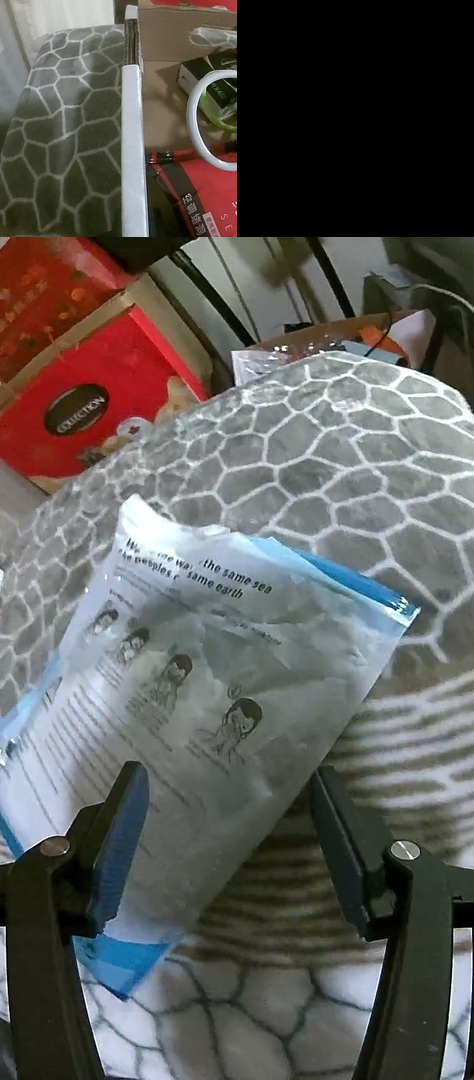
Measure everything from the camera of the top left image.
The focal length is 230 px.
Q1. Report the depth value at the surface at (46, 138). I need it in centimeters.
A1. 17.5 cm

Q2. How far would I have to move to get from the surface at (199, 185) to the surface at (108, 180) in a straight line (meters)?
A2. 0.070 m

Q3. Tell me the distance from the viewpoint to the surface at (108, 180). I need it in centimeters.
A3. 15.0 cm

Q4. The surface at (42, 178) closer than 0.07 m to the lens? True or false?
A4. False

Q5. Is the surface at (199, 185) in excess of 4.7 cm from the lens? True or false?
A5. True

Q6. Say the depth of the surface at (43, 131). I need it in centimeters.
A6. 17.9 cm

